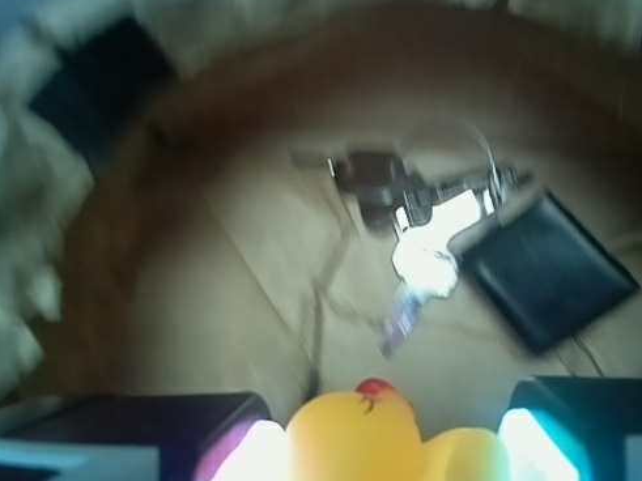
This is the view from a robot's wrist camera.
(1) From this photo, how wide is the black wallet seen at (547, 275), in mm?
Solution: 41
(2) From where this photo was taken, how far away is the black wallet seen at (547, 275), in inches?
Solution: 6.0
